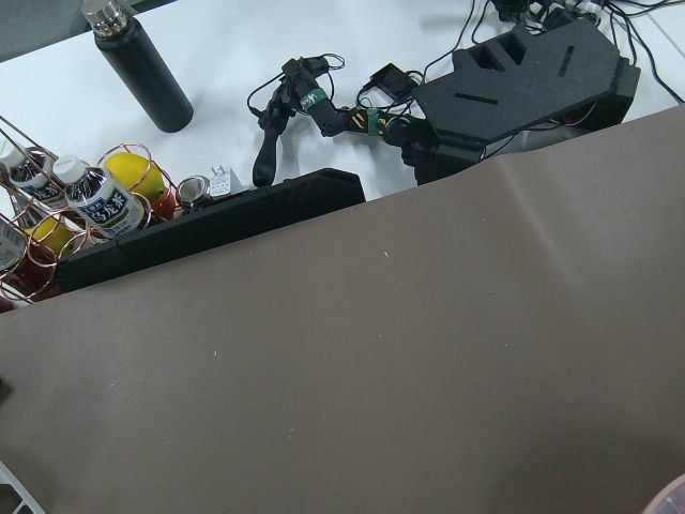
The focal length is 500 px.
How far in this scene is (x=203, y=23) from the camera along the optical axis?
3.178 ft

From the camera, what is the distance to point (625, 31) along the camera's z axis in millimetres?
771

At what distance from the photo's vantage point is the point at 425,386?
1.594 ft

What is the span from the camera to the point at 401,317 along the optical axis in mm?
522

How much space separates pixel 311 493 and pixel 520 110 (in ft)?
1.55

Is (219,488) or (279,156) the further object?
(279,156)

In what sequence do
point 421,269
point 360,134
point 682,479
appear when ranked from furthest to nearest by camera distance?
point 360,134 > point 421,269 > point 682,479

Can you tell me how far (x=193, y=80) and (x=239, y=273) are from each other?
48.7 centimetres

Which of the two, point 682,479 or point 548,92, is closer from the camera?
point 682,479

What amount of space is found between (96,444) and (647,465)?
52.7 centimetres

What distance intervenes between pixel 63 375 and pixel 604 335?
1.894 feet

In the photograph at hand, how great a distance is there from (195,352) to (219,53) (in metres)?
0.61

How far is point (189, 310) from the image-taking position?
0.57m

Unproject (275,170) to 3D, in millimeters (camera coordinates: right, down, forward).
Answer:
(-100, -133, 740)

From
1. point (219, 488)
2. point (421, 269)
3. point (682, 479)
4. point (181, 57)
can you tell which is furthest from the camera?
point (181, 57)

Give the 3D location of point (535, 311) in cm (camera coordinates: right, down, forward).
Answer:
(19.3, 5.1, 49.9)

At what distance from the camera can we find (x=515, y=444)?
1.471ft

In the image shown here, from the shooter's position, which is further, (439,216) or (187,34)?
(187,34)

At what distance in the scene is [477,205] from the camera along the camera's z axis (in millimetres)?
563

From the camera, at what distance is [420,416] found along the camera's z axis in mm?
474

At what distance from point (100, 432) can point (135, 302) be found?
147mm

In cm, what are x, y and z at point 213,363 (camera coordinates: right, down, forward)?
(-14.0, 11.2, 53.7)

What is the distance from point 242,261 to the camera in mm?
588
